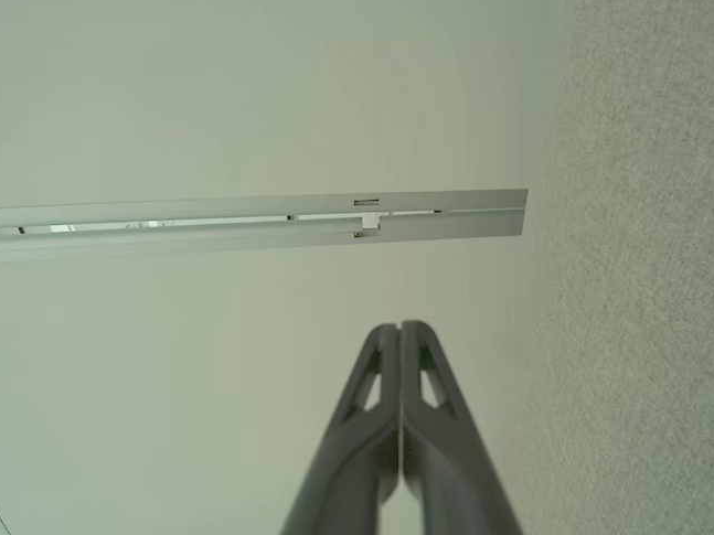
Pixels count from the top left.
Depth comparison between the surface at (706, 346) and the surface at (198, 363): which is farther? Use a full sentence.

Of the surface at (706, 346) and the surface at (198, 363), the one farther from the camera is the surface at (198, 363).

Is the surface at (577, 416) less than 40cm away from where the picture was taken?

yes

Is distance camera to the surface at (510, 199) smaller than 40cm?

no

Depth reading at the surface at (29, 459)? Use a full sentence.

The surface at (29, 459) is at a depth of 103.8cm.

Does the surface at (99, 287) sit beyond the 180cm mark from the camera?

no

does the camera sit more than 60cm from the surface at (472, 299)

yes

